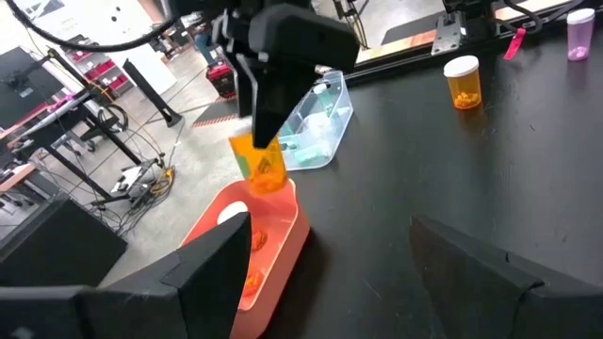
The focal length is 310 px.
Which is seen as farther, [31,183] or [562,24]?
[31,183]

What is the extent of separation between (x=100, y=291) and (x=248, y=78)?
0.25 m

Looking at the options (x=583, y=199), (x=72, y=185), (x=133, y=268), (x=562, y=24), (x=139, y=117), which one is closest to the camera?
(x=583, y=199)

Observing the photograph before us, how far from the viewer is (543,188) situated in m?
0.32

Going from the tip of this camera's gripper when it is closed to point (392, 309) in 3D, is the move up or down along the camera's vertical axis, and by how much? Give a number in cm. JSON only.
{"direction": "down", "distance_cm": 11.7}

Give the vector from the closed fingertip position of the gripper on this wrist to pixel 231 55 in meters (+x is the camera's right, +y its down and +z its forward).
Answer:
(-0.073, -0.120, 0.153)

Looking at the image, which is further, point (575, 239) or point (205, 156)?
point (205, 156)

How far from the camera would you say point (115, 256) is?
228.2 cm

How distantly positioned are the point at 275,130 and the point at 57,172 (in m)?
4.08

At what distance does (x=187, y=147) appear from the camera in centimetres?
335.1

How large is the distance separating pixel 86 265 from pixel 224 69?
2486mm

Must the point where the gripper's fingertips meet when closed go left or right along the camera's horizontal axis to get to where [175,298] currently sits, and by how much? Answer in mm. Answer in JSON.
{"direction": "left", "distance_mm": 34}

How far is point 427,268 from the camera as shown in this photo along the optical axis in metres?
0.09

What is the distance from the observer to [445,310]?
0.09 m

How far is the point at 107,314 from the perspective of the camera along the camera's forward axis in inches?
1.54

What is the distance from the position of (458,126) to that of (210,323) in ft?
1.51

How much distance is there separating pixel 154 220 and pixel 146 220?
0.392 feet

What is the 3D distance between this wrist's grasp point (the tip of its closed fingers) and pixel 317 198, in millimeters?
365

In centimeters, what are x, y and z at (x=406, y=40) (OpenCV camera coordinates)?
(25.2, -32.5, 74.6)

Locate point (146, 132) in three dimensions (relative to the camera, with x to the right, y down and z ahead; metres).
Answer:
(-2.226, -0.564, 4.282)

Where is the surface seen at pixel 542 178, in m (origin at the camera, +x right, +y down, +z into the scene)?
(0.258, 0.007, 0.328)

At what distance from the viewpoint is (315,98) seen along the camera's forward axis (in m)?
0.66

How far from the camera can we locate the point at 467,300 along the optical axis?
0.245 ft

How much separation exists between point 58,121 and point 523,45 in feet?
10.52

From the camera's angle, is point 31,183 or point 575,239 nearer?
point 575,239

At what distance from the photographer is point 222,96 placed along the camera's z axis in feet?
13.14

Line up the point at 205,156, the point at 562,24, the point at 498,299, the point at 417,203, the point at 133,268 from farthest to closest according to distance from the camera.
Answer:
1. the point at 205,156
2. the point at 133,268
3. the point at 562,24
4. the point at 417,203
5. the point at 498,299
